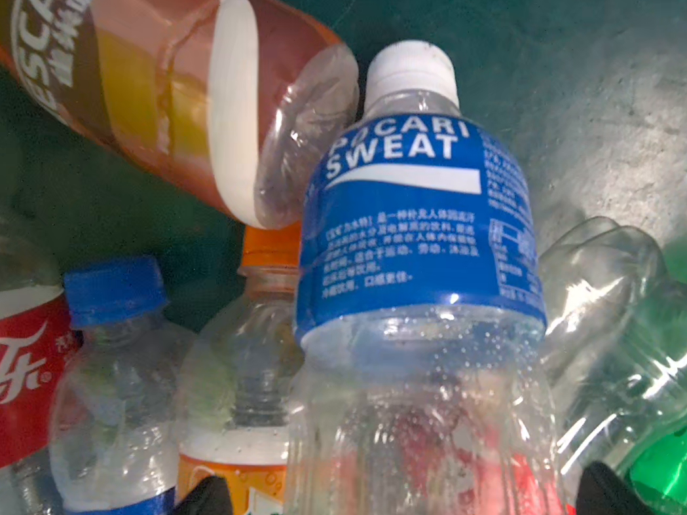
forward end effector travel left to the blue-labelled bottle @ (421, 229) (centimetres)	1.8
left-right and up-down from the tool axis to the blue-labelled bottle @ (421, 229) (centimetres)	0.6 to the right and 4.9 up
